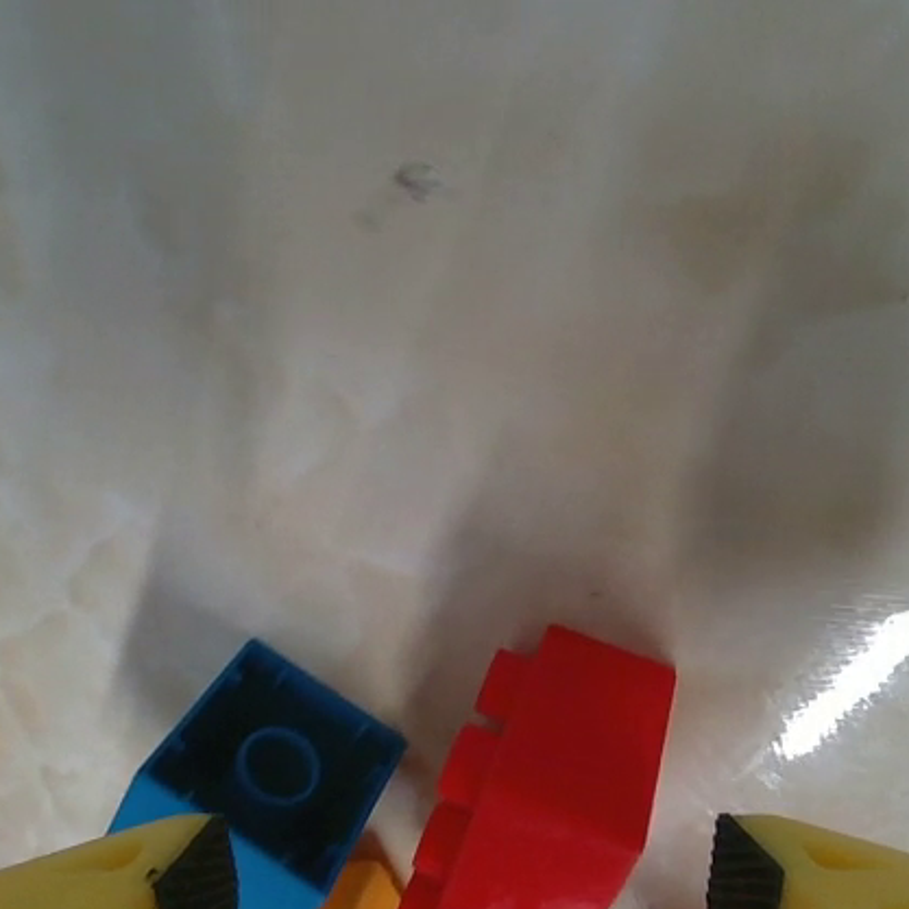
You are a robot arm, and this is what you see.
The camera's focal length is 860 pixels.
What's the remaining forward stroke to the red lego in m? Digits only.
=> 0.006
